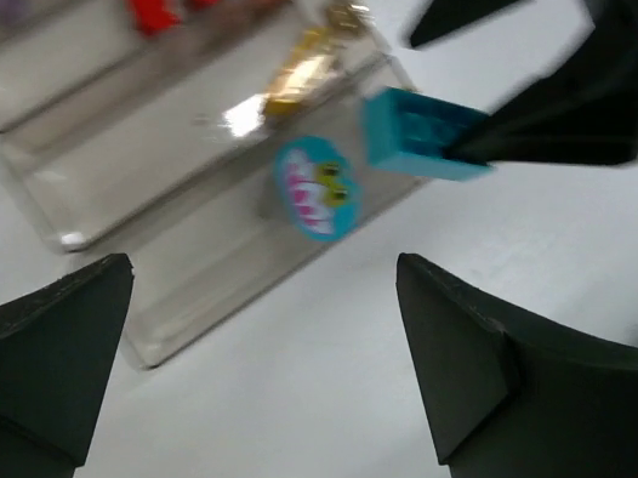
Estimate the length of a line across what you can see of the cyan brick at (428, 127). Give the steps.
True size ≈ 3.6 cm
Edges: (419, 177), (434, 98)
Apparent size = sqrt((434 - 419)^2 + (177 - 98)^2) = 80 px
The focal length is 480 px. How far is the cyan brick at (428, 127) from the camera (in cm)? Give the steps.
Depth = focal length * true size / apparent size = 480 * 3.6 / 80 = 21.6 cm
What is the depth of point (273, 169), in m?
0.339
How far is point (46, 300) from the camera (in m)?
0.105
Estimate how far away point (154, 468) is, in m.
0.318
